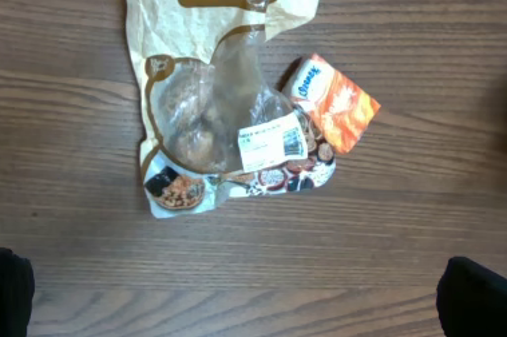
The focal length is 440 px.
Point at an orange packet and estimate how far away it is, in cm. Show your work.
Location: (323, 91)
Opposite edges: (293, 73), (363, 132)
Size in pixels = sqrt((363 - 293)^2 + (132 - 73)^2) = 92 px
Actual size ≈ 7.7 cm
Depth = focal length * actual size / size in pixels = 440 * 7.7 / 92 = 36.8 cm
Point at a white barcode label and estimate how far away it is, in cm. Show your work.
Location: (272, 142)
Opposite edges: (240, 150), (304, 134)
Size in pixels = sqrt((304 - 240)^2 + (150 - 134)^2) = 66 px
Actual size ≈ 4.7 cm
Depth = focal length * actual size / size in pixels = 440 * 4.7 / 66 = 31.3 cm
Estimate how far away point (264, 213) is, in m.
0.364
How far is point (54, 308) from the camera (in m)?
0.322
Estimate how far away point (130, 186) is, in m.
0.336
